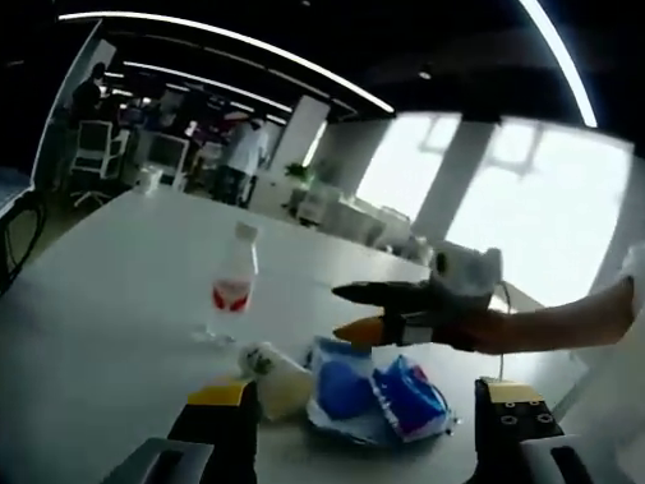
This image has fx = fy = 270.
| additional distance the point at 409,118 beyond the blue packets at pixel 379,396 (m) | 3.77 |
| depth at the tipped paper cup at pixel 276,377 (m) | 0.26 |
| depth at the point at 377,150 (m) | 4.59 |
